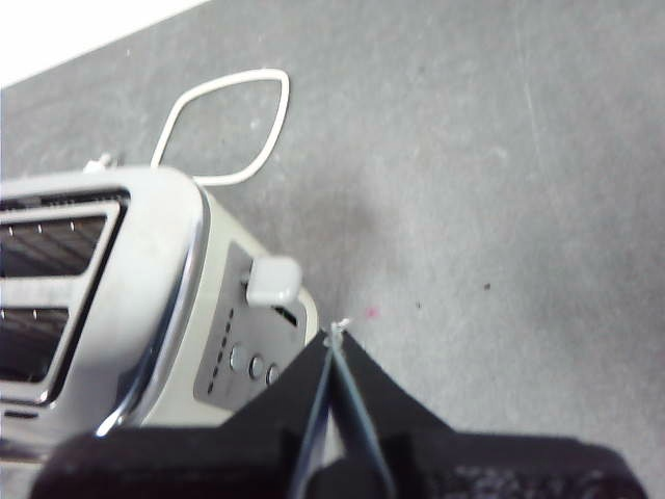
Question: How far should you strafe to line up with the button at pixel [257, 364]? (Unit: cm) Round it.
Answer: left: 5 cm

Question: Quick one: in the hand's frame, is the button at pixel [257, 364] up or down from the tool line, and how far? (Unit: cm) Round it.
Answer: down: 8 cm

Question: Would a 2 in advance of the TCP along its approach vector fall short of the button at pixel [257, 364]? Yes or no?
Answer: yes

